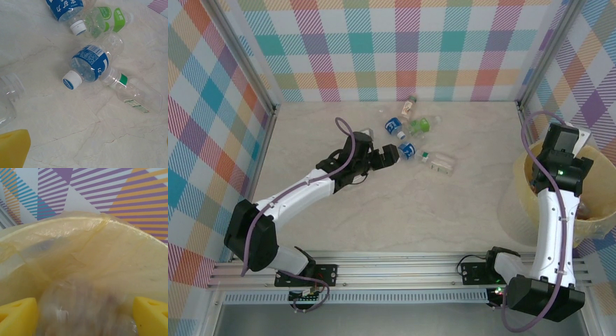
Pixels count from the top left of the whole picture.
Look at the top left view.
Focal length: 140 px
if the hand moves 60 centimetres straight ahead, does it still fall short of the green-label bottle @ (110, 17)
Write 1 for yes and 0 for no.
0
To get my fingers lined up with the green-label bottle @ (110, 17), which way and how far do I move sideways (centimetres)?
right by 2.9 centimetres
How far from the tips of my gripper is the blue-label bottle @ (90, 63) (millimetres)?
167 millimetres
